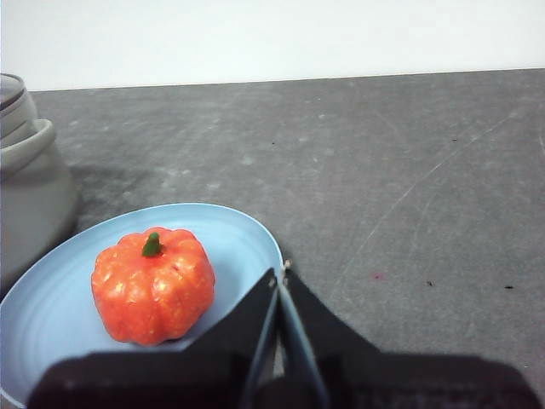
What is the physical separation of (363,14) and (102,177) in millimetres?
500

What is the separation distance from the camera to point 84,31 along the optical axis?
0.763m

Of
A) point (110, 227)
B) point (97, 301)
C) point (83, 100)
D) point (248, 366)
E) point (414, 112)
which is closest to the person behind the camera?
point (248, 366)

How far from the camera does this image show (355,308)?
0.269 m

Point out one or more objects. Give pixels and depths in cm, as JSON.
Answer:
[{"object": "pumpkin", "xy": [154, 285], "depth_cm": 23.0}, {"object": "plate", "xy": [51, 307], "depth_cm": 29.1}]

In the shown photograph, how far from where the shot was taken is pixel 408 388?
0.171 ft

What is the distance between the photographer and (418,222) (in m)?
0.338

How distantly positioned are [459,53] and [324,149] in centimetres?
37.1

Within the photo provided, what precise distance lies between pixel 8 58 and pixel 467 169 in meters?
0.927

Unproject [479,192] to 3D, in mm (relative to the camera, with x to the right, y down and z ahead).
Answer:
(189, -10, 365)

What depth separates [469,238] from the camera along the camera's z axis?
0.315 m

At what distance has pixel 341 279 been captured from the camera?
0.292 m

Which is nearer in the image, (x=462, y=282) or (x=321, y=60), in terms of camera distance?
(x=462, y=282)

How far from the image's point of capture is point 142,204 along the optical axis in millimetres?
410

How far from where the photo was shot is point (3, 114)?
11.00 inches

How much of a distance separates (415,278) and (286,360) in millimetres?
205

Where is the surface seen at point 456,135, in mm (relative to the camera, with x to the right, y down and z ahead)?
(215, -82, 467)

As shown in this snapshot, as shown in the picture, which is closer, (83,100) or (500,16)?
(500,16)
